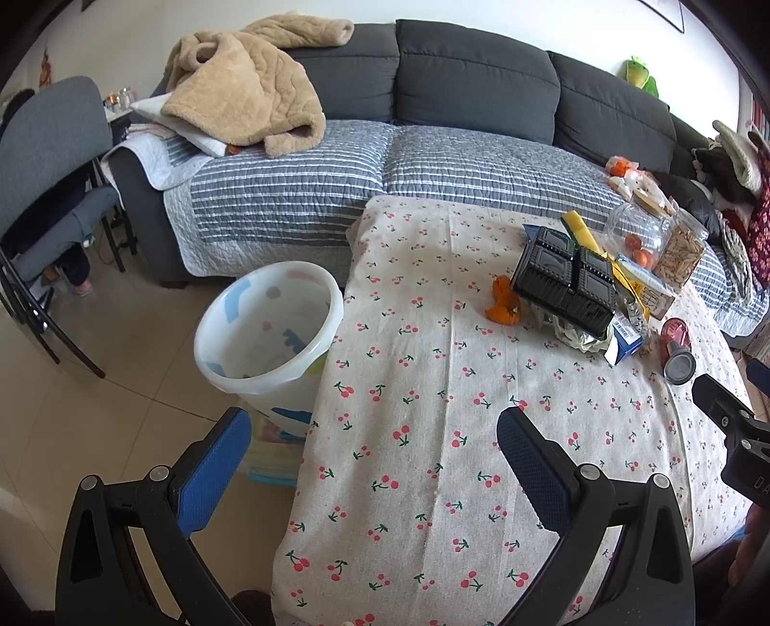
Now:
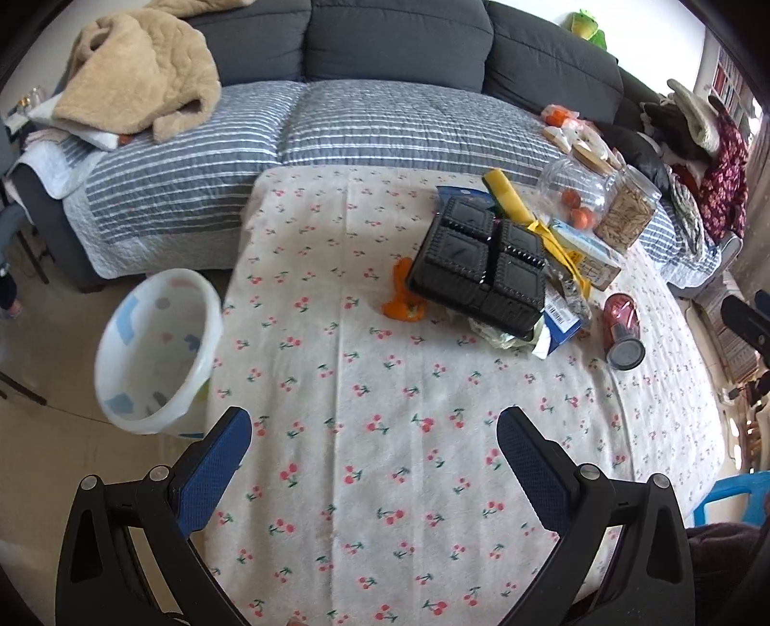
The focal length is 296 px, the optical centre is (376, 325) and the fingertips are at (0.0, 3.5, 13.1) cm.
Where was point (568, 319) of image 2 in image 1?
[632, 335]
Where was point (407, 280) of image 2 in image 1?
[511, 283]
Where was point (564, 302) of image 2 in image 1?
[628, 321]
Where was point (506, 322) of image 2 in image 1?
[585, 323]
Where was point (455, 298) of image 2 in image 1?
[547, 301]
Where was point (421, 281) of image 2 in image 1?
[522, 286]
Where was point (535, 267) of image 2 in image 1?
[607, 282]
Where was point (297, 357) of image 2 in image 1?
[414, 341]
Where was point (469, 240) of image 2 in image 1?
[557, 256]
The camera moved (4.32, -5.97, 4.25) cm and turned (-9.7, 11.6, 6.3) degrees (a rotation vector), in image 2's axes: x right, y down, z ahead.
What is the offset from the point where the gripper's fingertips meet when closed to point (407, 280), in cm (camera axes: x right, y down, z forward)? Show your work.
In image 1: (511, 283)
Lens distortion: too large to triangulate
Depth by eye ≈ 22.4 cm
Right of the camera = (x − centre x) × depth ÷ focal length = (407 − 376) × 22.4 ÷ 296 = 2.3 cm
Down from the camera = (y − centre y) × depth ÷ focal length = (280 − 325) × 22.4 ÷ 296 = -3.4 cm
From the fingertips = (right, down, depth) − fingertips = (2.3, -3.4, 22.4) − (0.0, 3.5, 13.1) = (2.3, -6.9, 9.3) cm
Between the fingers? no
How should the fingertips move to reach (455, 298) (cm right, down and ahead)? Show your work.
In image 1: (547, 301)
Lens distortion: too large to triangulate
Depth by eye ≈ 21.4 cm
Right of the camera ≈ 5.9 cm
Down from the camera ≈ -1.9 cm
From the fingertips = (right, down, depth) − fingertips = (5.9, -1.9, 21.4) − (0.0, 3.5, 13.1) = (5.9, -5.4, 8.3) cm
Between the fingers? no
